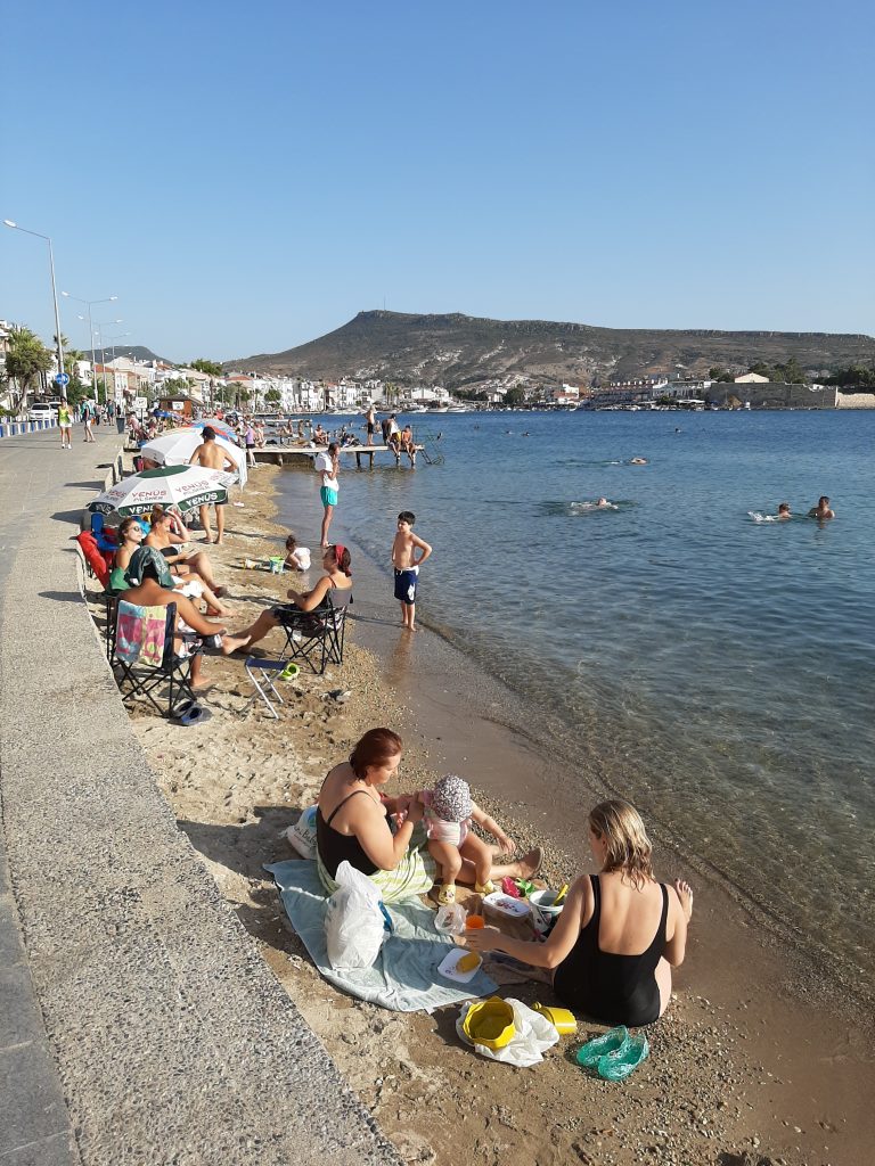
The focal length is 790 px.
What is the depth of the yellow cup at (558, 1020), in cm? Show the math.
Edges: (536, 1002), (569, 1035)
Actual size ≈ 21.8 cm
Apparent size = √((569 - 536)² + (1035 - 1002)²) = 47 px
Distance from the camera = focal length × actual size / apparent size = 790 × 21.8 / 47 = 366.4 cm
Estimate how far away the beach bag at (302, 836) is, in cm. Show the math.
Edges: (312, 805), (311, 860)
Actual size ≈ 33.0 cm
Apparent size = √((312 - 311)² + (860 - 805)²) = 55 px
Distance from the camera = focal length × actual size / apparent size = 790 × 33.0 / 55 = 474.0 cm
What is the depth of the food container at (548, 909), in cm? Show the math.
Edges: (546, 889), (546, 934)
Actual size ≈ 25.1 cm
Apparent size = 934 - 889 = 45 px
Distance from the camera = focal length × actual size / apparent size = 790 × 25.1 / 45 = 440.6 cm
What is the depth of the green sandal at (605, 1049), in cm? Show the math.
Edges: (577, 1065), (626, 1030)
Actual size ≈ 27.2 cm
Apparent size = √((626 - 577)² + (1065 - 1030)²) = 60 px
Distance from the camera = focal length × actual size / apparent size = 790 × 27.2 / 60 = 358.1 cm
